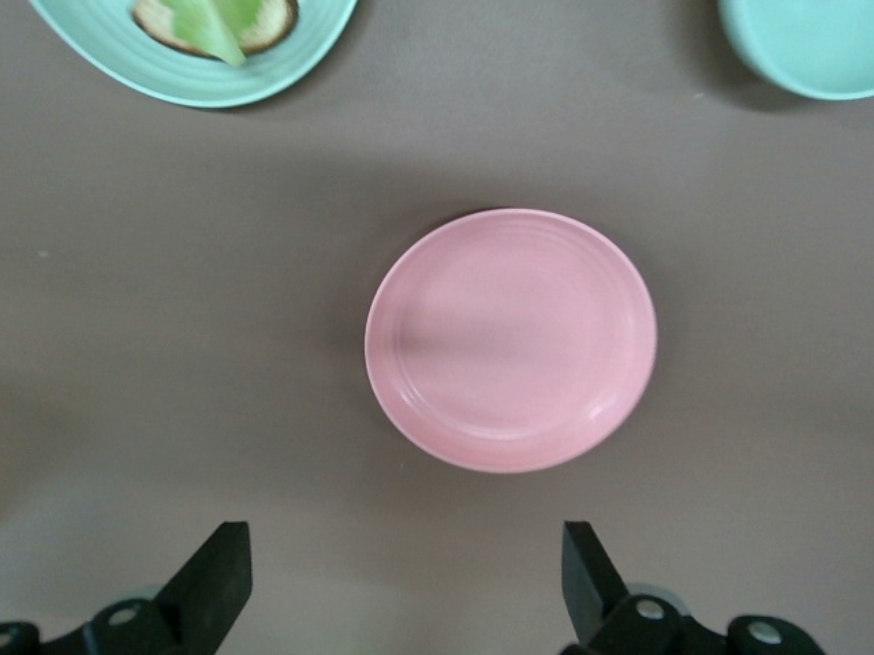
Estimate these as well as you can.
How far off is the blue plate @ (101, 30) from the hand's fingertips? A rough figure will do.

33 cm

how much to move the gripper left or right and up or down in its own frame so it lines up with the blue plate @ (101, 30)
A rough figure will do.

18 cm left, 22 cm up

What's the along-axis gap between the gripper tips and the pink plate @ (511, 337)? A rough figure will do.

22 cm

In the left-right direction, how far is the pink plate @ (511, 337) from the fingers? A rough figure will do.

6 cm right

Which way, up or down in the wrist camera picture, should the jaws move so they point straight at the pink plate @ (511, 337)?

up

